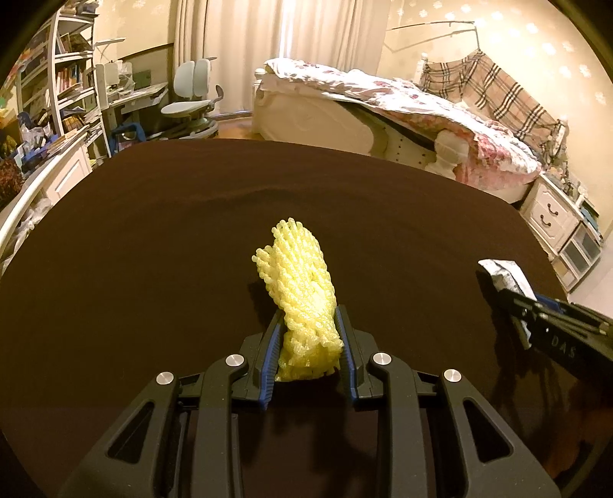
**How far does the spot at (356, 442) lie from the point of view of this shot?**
3.6 inches

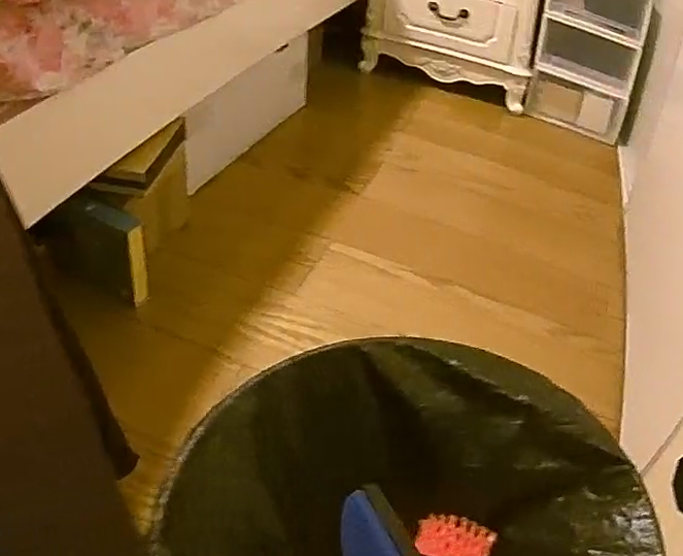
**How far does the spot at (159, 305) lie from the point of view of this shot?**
40.0 inches

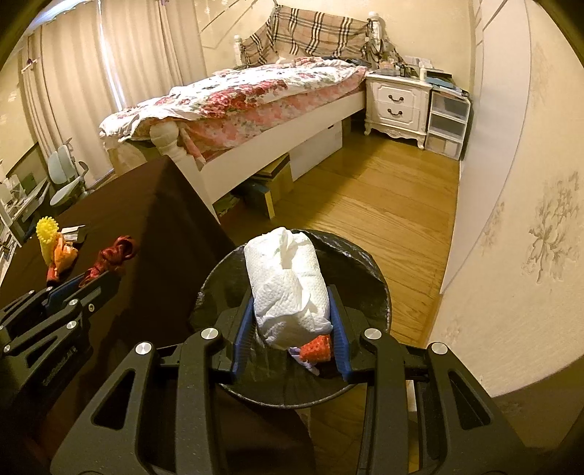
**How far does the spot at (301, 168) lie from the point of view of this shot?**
49.9 inches

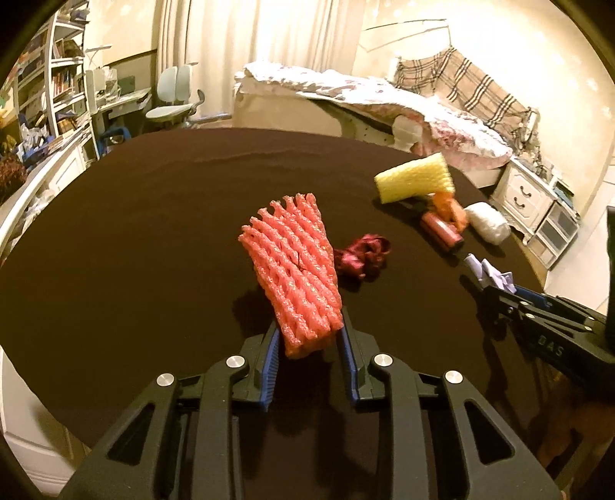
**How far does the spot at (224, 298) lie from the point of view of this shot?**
6.0 inches

